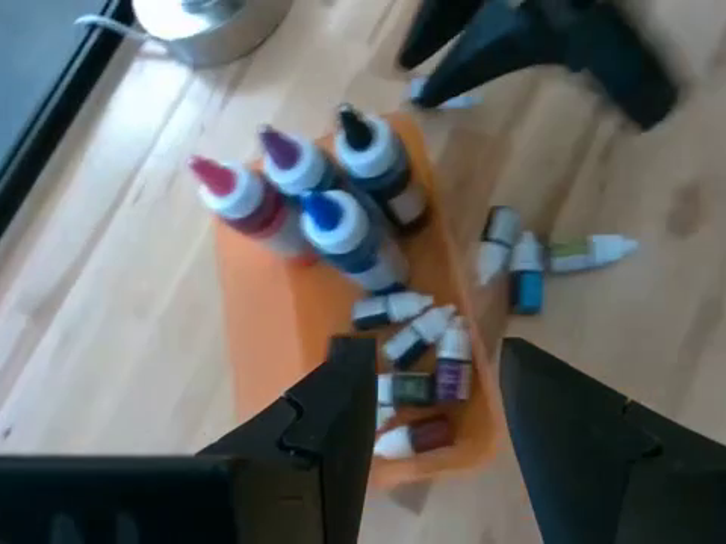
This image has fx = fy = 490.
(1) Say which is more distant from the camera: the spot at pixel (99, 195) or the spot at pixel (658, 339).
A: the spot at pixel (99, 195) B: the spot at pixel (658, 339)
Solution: A: the spot at pixel (99, 195)
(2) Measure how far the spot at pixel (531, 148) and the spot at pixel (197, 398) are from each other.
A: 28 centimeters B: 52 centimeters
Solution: A: 28 centimeters
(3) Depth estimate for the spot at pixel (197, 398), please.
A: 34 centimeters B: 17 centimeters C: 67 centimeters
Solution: A: 34 centimeters
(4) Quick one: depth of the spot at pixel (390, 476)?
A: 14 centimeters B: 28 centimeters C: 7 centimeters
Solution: B: 28 centimeters
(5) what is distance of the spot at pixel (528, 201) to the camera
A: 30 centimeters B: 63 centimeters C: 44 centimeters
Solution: A: 30 centimeters
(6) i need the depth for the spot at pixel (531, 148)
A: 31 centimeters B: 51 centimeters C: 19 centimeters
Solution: A: 31 centimeters
